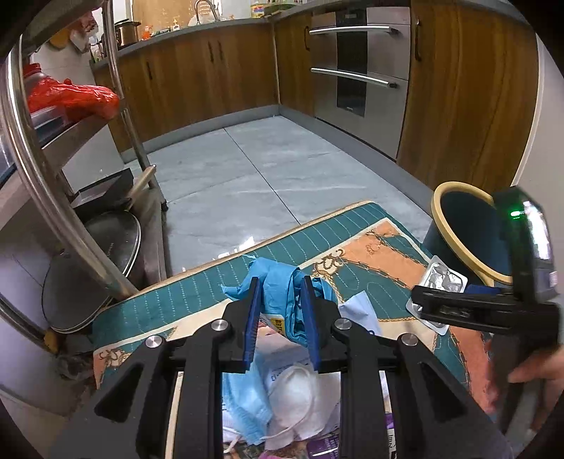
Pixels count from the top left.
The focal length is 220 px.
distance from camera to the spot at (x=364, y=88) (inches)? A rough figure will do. About 26 inches.
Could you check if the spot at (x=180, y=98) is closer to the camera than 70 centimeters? No.
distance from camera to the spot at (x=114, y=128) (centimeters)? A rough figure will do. About 100 centimeters.
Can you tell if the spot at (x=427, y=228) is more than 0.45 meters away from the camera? Yes.
